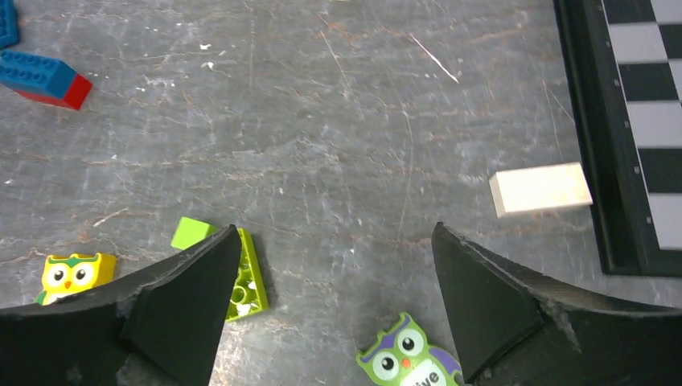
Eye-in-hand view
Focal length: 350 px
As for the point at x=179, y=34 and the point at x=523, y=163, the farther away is the point at x=179, y=34.
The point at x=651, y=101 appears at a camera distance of 10 inches.
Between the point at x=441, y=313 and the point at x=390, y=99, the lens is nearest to the point at x=441, y=313.
